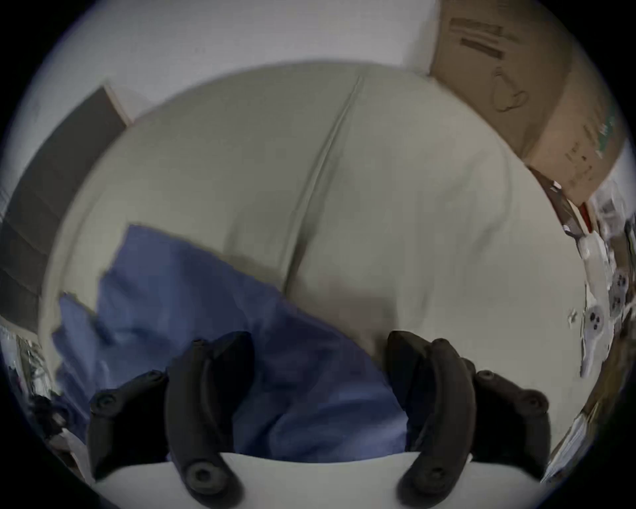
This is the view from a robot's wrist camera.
z offset pixel (380, 173) from pixel (330, 351) (millimeters)	56
range pixel (434, 258) to pixel (319, 212) (millimeters)	90
depth to pixel (328, 142) (millimeters)	172
camera-to-pixel (319, 212) distance (millimeters)	135
